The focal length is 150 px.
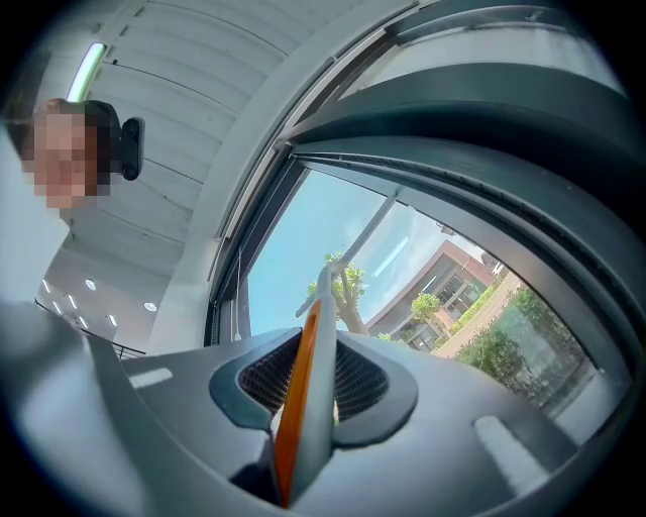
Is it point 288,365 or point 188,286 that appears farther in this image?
point 188,286

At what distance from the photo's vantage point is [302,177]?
523mm

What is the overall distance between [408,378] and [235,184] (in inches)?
52.78

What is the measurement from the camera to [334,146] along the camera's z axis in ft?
0.700

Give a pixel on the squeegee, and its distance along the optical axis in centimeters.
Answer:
(314,334), 9.6 centimeters

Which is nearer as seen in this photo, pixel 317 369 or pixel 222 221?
pixel 317 369

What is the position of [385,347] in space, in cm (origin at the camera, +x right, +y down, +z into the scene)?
(3.7, 5.3, 7.5)

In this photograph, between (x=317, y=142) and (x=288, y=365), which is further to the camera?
(x=317, y=142)

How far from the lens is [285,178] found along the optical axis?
0.476 metres

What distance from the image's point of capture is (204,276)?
818mm

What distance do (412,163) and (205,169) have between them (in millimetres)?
1631

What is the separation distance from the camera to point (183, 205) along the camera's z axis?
115.3cm

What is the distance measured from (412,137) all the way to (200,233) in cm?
145.7

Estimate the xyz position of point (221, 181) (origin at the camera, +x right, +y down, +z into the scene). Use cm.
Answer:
(-78.6, -59.6, 103.2)

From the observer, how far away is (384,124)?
0.121 m

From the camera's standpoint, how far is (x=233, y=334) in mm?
602

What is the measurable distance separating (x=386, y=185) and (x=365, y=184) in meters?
0.065

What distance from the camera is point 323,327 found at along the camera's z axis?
0.321 ft
